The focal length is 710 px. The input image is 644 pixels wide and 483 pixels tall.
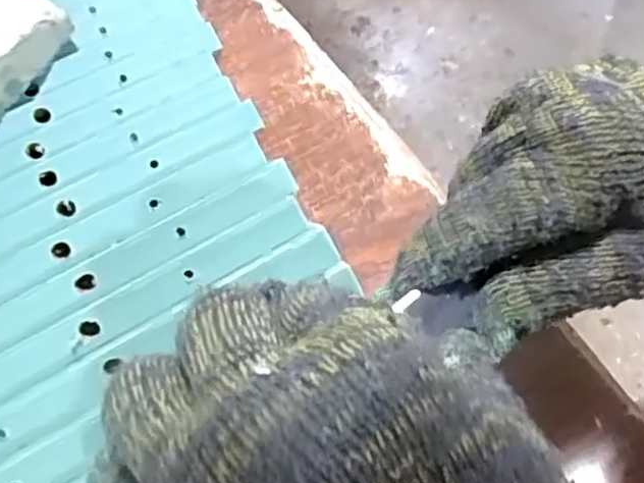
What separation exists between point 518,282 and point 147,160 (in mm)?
137

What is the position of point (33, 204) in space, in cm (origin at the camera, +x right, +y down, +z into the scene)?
(-9.6, -1.4, 25.7)

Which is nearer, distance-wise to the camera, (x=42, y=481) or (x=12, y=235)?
(x=42, y=481)

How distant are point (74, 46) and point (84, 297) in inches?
4.70

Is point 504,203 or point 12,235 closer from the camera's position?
point 504,203

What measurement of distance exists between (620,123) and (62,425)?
0.176m

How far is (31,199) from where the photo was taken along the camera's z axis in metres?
0.259

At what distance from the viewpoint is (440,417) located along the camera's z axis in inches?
5.19

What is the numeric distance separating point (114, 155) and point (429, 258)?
123 millimetres

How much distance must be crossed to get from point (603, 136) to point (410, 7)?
5.077 feet

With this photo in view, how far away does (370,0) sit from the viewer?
1.709 metres

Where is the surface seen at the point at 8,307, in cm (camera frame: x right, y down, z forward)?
(-9.4, 1.8, 23.8)

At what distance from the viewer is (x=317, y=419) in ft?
0.419

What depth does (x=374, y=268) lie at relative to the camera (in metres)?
0.371

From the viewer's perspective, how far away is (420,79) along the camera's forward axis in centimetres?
147.3

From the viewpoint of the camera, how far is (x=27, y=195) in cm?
26.0

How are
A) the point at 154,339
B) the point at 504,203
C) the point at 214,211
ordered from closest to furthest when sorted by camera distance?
the point at 504,203
the point at 154,339
the point at 214,211

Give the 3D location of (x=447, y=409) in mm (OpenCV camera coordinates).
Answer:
(24, 30, 134)

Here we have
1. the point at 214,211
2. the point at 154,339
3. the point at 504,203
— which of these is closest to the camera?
the point at 504,203

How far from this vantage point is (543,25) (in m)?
1.551

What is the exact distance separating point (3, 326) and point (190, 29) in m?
0.132

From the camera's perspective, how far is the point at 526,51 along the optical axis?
151.7 cm

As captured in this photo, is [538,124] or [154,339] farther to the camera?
[154,339]
